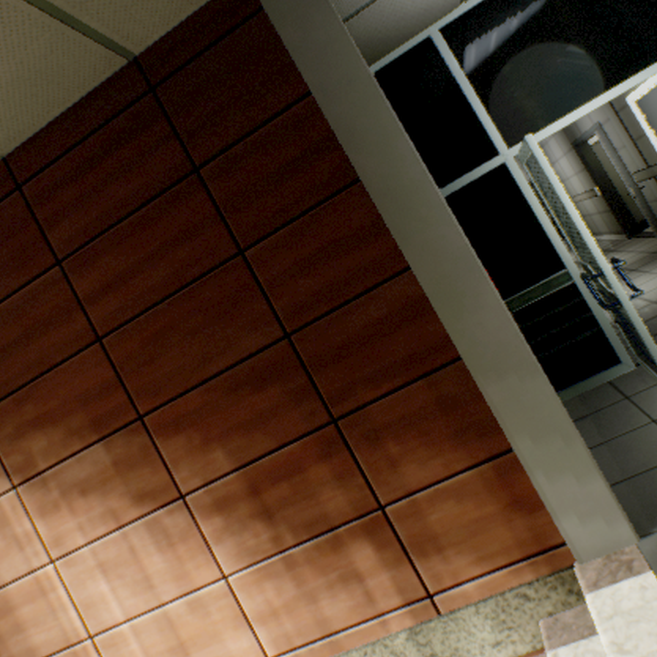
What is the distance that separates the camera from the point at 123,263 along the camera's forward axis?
2812 mm

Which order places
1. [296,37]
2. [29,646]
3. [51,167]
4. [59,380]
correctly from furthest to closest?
[29,646] → [59,380] → [51,167] → [296,37]

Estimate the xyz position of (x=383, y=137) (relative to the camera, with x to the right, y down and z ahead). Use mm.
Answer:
(269, -926, 2339)

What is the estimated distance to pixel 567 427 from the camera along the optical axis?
2368mm

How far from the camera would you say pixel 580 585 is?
236 centimetres

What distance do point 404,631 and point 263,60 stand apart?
2.99m

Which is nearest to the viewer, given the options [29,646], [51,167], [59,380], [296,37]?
[296,37]

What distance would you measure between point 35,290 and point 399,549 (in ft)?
8.15

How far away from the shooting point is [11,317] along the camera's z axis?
3.04 meters

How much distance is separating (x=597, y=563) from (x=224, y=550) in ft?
6.21

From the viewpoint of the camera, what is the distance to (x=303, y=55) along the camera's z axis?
7.75 ft

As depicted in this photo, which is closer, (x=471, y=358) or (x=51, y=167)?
(x=471, y=358)

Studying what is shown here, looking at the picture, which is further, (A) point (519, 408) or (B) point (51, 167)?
(B) point (51, 167)

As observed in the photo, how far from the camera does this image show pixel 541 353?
14.0 ft

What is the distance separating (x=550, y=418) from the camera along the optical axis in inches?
93.7

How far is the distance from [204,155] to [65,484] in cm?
210

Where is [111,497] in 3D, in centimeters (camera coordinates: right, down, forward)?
(-125, 95, 307)

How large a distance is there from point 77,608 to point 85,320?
175cm

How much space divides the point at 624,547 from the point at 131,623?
272 centimetres

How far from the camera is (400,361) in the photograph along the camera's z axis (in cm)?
253

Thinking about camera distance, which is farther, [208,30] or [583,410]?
[583,410]

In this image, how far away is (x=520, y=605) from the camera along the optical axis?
8.41 feet

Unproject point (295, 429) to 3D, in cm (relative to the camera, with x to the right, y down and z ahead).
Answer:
(-17, 51, 273)
